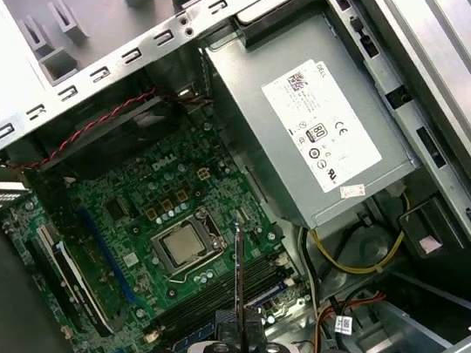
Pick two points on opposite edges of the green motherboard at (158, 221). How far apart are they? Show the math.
Real size: about 24.2 cm
Endpoints: (40, 288), (243, 174)
Size in the image = sqrt((243 - 40)^2 + (288 - 174)^2) = 233 px
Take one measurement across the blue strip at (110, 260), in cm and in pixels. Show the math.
Real size: about 11.1 cm
Endpoints: (81, 208), (134, 302)
Size in the image = sqrt((134 - 81)^2 + (302 - 208)^2) = 108 px
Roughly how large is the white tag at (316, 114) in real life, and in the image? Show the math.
Real size: about 7.7 cm
Endpoints: (290, 72), (354, 176)
Size in the image = sqrt((354 - 290)^2 + (176 - 72)^2) = 122 px
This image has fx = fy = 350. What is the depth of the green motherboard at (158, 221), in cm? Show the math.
Depth = focal length * real size / size in the image = 350 * 24.2 / 233 = 36.4 cm
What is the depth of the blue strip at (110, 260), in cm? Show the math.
Depth = focal length * real size / size in the image = 350 * 11.1 / 108 = 36.0 cm
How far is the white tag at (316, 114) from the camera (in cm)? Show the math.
Depth = focal length * real size / size in the image = 350 * 7.7 / 122 = 22.1 cm
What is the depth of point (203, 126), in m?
0.360
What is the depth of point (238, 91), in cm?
21.9
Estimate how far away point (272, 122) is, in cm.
21.8
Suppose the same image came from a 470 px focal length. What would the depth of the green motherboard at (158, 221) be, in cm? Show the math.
Depth = focal length * real size / size in the image = 470 * 24.2 / 233 = 48.8 cm
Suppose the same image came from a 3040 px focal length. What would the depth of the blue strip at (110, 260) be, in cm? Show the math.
Depth = focal length * real size / size in the image = 3040 * 11.1 / 108 = 312.4 cm
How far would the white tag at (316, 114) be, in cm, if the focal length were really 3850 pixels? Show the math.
Depth = focal length * real size / size in the image = 3850 * 7.7 / 122 = 243.0 cm
